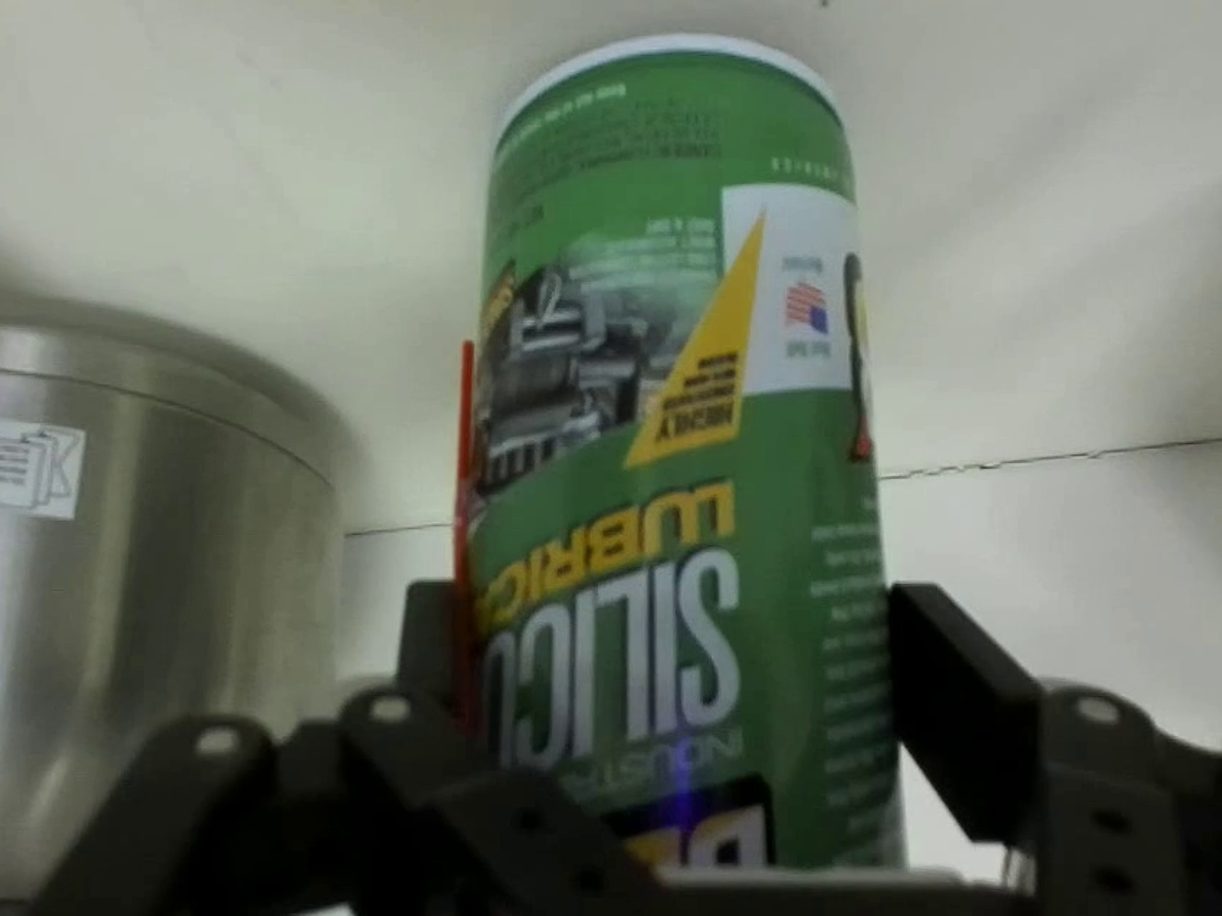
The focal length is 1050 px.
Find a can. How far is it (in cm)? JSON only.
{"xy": [679, 587], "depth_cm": 13.4}
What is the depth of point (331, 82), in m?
0.18
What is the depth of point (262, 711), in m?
0.25
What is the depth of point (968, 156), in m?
0.21
